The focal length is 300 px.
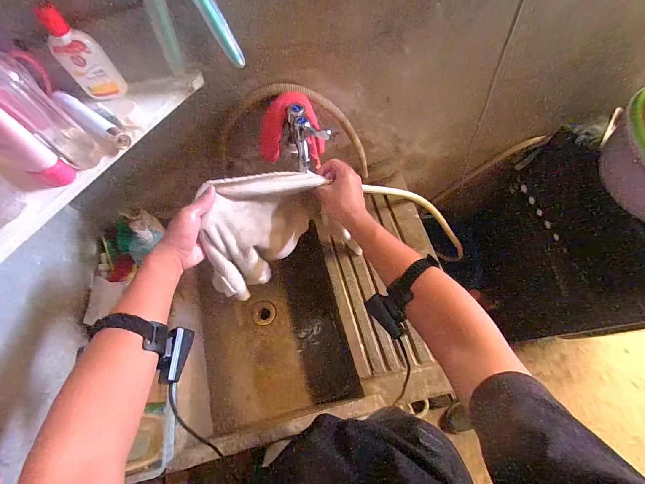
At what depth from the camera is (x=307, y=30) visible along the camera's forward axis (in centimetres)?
50.5

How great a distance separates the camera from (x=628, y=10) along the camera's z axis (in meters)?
0.630

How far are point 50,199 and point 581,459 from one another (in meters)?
0.625

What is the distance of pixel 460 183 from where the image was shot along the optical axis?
3.518 ft

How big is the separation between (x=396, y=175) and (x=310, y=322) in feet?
1.639

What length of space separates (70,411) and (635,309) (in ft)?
3.903

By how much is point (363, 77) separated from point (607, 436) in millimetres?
1787

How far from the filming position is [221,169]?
71.3 cm

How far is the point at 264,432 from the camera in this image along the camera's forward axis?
645mm

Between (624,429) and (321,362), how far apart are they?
4.716 ft

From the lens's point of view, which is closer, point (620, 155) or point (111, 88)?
point (111, 88)

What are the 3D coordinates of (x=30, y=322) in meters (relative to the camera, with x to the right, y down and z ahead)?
(-0.531, 0.146, 0.548)

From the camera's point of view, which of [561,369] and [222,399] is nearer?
[222,399]

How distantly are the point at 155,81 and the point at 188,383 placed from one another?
0.645 meters

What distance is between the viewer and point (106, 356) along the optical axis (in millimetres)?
322

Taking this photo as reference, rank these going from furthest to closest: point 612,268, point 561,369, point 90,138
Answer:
point 561,369, point 612,268, point 90,138

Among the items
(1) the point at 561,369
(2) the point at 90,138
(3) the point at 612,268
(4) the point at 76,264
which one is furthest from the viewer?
(1) the point at 561,369

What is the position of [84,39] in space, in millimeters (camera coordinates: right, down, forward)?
(-319, -271, 403)

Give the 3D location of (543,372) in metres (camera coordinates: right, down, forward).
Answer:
(0.967, 0.573, 1.321)

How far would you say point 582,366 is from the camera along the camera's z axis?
1337 mm

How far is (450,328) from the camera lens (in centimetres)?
37.2

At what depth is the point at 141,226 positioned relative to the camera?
639 millimetres

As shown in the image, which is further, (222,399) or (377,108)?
(222,399)
